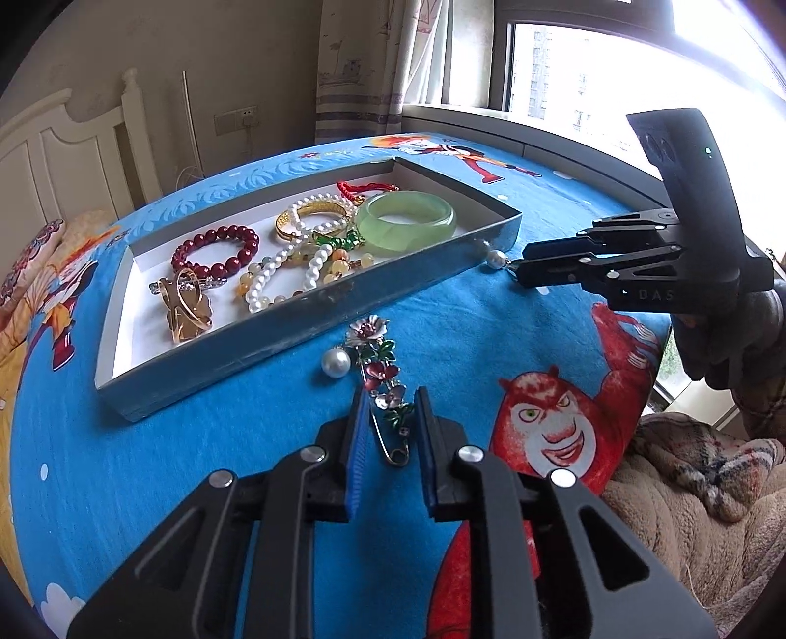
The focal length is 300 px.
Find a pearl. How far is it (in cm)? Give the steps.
Pixel: (337, 363)
Edge pixels: (325, 352), (346, 373)
Size in the image = sqrt((346 - 325)**2 + (373 - 352)**2) = 30 px
Real size ~ 1.4 cm
Depth = focal length * real size / size in the image = 300 * 1.4 / 30 = 14.0 cm
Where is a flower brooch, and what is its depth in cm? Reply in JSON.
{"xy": [367, 342], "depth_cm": 14.7}
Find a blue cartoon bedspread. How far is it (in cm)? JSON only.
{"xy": [547, 378], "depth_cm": 14.1}
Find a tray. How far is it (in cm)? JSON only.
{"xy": [143, 373], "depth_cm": 10.3}
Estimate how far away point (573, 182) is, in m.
0.40
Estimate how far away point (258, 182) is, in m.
0.35
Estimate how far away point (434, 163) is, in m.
0.40
